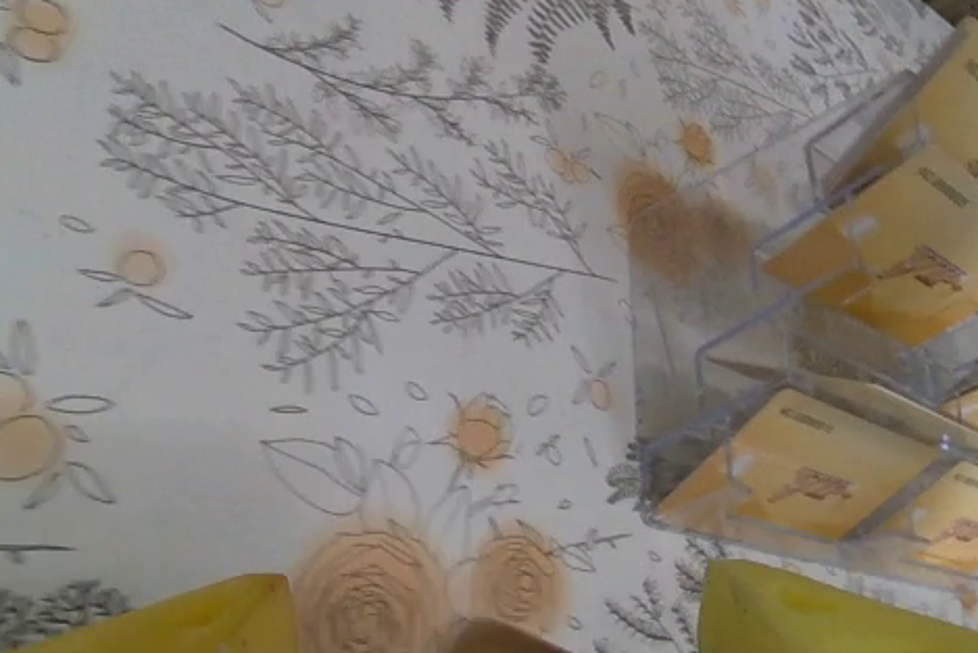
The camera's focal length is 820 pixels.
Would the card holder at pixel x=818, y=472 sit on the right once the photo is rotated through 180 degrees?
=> no
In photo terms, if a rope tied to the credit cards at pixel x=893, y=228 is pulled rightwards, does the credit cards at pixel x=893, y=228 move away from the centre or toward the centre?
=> away from the centre
